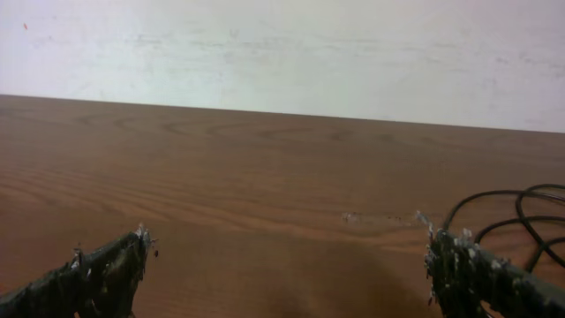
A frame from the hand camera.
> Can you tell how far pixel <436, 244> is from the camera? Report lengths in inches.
3.5 in
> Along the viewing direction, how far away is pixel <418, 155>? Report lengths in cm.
47.4 cm
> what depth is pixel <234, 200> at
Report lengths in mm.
380 mm
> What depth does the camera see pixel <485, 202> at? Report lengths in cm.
37.1 cm
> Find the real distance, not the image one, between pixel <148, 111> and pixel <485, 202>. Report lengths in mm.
643 mm
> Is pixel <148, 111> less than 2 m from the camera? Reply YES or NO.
YES
